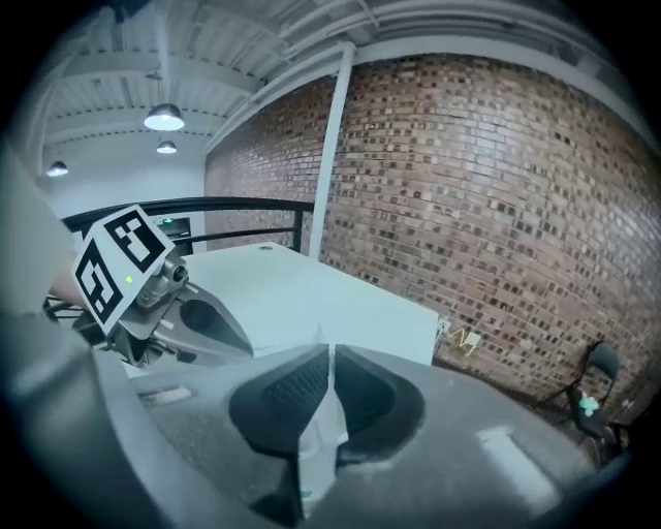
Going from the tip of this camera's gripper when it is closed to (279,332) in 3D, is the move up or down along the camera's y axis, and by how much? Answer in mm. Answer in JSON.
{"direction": "down", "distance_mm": 75}

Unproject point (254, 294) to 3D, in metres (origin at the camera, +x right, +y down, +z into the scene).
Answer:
(-0.195, 0.076, 0.370)

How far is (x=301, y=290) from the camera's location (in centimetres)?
42.4

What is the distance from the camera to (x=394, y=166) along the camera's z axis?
0.906 metres

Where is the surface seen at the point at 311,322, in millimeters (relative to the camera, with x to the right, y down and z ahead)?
(-42, 121, 315)

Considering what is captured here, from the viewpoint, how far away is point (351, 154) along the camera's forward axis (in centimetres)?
105.8

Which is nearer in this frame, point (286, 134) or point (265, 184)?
point (286, 134)

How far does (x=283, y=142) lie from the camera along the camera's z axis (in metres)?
1.469

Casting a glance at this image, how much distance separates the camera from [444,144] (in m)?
0.680

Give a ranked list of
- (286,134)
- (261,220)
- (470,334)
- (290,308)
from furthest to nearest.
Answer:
(261,220), (286,134), (470,334), (290,308)

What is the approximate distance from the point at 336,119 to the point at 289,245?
1.288 meters

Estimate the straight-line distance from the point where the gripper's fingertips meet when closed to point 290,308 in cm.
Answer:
26.3

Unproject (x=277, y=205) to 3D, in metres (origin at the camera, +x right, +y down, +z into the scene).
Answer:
(-0.394, -0.434, 1.064)

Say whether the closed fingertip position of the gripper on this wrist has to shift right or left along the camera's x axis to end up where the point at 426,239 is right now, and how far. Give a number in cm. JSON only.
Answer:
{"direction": "right", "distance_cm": 60.0}

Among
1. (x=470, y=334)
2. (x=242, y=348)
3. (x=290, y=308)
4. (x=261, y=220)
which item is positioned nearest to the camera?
(x=242, y=348)

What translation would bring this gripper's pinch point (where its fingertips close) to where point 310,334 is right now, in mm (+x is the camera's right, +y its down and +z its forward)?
(-34, 80, 178)

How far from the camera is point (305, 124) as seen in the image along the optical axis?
4.075 feet

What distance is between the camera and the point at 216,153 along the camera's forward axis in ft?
9.790

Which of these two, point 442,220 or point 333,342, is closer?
point 333,342

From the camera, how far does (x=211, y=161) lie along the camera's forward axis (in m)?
3.314

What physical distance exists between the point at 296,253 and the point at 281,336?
46.6 centimetres

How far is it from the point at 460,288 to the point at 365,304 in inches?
32.23

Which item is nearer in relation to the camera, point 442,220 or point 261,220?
point 442,220

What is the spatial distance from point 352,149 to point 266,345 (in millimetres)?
1331

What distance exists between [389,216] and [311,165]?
887 mm

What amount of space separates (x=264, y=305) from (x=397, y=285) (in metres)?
0.966

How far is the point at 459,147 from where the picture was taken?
63.6 centimetres
